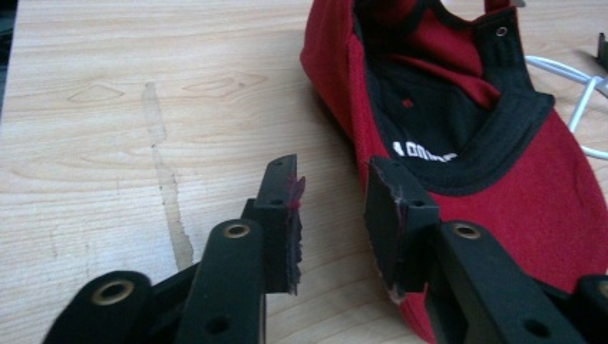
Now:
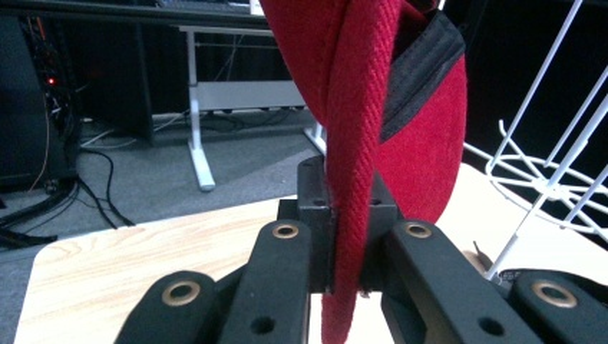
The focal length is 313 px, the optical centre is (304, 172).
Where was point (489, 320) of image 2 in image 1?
on the gripper
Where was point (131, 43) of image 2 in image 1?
out of view
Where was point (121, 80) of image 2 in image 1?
out of view
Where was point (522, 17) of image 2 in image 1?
out of view
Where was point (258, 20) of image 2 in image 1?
out of view
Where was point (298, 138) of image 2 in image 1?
out of view
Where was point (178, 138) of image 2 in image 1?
out of view
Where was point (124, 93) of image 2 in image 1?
out of view
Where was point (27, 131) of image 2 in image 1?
out of view
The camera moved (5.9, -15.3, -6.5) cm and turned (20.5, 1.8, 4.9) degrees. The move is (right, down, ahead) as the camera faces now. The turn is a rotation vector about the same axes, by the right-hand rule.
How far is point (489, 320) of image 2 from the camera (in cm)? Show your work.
Same point in image 1: it moves with the camera, so can't triangulate
Depth ≈ 5.0 cm
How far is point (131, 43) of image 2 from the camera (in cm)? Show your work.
Same point in image 1: out of view, so can't triangulate
Depth ≈ 125.8 cm
